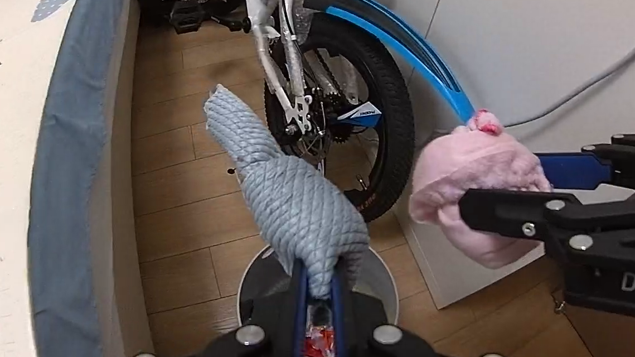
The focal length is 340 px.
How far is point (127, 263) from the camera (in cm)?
51.9
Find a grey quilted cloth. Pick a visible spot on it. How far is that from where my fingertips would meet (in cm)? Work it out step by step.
Where the fingertips would meet: at (318, 272), depth ≈ 13.1 cm
Grey quilted cloth: at (309, 223), depth ≈ 12.1 cm
Ahead = object depth - fingertip depth = 12.1 - 13.1 = -1.0 cm
Right of the fingertips ≈ -0.3 cm
Down from the fingertips ≈ -2.1 cm
Straight-line distance = √(ahead² + right² + down²) = √((-1.0)² + (-0.3)² + (-2.1)²) = 2.3 cm
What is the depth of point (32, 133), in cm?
27.6
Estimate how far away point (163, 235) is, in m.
0.749
